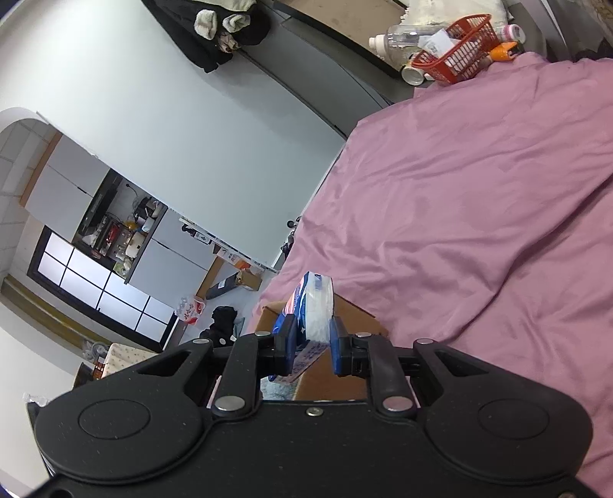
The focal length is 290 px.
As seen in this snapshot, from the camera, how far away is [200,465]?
0.037m

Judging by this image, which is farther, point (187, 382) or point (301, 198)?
point (301, 198)

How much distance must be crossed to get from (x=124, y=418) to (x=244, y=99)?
1.591 m

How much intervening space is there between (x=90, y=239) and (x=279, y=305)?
2914 mm

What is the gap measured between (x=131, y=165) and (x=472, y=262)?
1.433 m

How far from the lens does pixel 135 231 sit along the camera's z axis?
2.268 m

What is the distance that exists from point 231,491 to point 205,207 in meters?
1.440

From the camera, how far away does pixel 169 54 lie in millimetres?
1084

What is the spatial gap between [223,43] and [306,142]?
0.746 metres

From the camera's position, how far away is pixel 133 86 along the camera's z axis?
1.040 m

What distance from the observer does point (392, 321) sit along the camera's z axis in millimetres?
304

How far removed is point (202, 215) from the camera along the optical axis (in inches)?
52.91

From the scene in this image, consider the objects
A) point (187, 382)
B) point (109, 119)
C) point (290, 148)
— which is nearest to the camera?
point (187, 382)

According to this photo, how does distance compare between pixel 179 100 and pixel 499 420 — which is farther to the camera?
pixel 179 100

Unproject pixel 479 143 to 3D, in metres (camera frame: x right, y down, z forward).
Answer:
(0.223, -0.148, 0.321)

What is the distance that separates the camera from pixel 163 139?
118.4cm

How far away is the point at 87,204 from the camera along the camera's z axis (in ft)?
6.478

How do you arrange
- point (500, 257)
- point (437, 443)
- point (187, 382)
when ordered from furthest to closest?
point (500, 257) > point (187, 382) > point (437, 443)

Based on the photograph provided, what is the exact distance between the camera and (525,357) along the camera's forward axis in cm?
16.8

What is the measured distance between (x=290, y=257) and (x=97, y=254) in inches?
108.66

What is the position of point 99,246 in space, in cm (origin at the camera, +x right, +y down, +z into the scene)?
(-218.0, -5.9, 229.6)

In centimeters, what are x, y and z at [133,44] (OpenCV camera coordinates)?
(-94.7, -108.8, 96.5)
